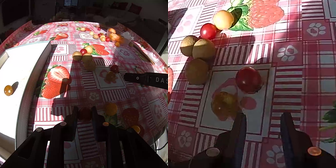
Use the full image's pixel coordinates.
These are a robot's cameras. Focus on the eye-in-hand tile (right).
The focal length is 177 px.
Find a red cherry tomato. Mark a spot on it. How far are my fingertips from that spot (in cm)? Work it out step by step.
Where the fingertips would meet: pixel (263, 122), depth ≈ 12.9 cm
Red cherry tomato: pixel (249, 79), depth ≈ 14.7 cm
Ahead = object depth − fingertip depth = 14.7 − 12.9 = 1.8 cm
Right of the fingertips ≈ -1.2 cm
Down from the fingertips ≈ -3.2 cm
Distance = √(ahead² + right² + down²) = √(1.8² + (-1.2)² + (-3.2)²) = 3.9 cm
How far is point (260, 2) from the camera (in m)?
0.21
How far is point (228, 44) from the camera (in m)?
0.20
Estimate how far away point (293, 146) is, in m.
0.08
